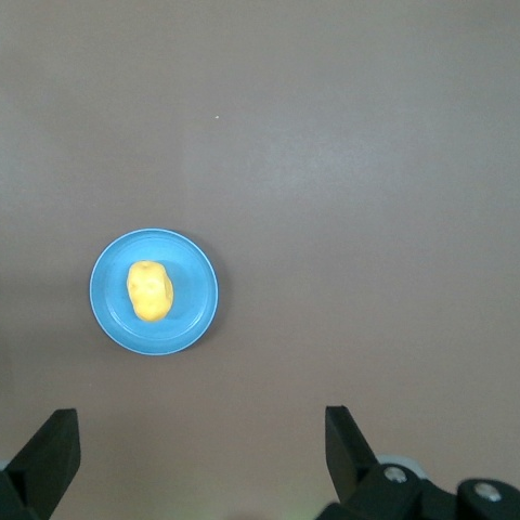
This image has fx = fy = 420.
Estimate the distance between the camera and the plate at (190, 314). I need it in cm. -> 65.4 cm
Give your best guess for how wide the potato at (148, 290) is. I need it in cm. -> 6.4 cm
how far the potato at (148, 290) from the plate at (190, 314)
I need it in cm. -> 8.4 cm
